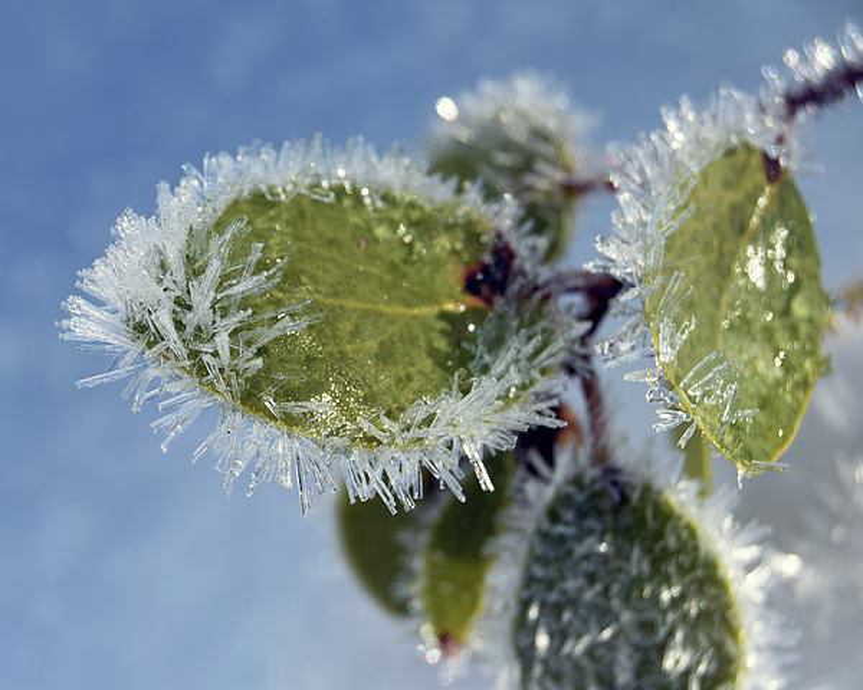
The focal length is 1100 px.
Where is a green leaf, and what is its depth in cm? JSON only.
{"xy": [742, 308], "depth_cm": 8.4}
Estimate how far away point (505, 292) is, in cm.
9.3
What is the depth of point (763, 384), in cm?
8.4
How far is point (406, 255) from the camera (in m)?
0.09
